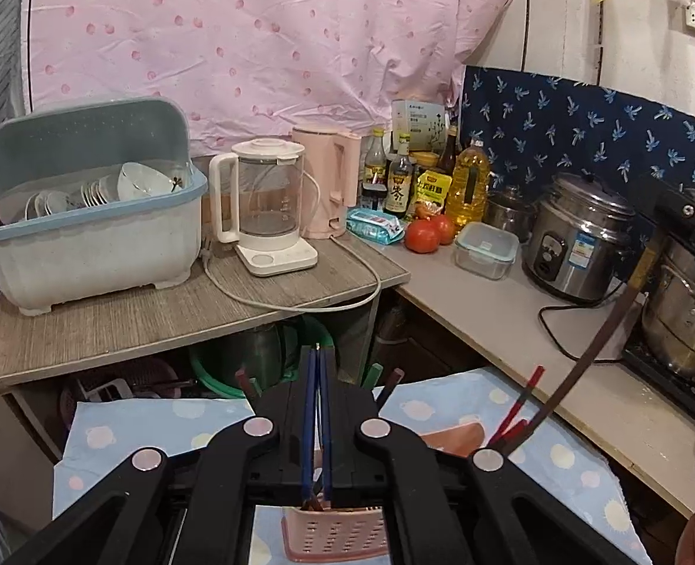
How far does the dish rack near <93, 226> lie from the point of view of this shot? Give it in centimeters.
42.0
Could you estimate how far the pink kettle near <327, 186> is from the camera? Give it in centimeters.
74.7
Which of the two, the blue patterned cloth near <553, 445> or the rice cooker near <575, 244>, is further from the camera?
rice cooker
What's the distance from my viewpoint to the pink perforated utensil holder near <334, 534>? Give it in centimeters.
25.7
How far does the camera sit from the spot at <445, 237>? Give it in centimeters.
90.3
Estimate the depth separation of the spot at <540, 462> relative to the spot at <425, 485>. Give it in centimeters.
35.9
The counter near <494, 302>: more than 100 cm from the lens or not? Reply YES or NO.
NO
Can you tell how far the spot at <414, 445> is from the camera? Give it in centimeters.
7.5
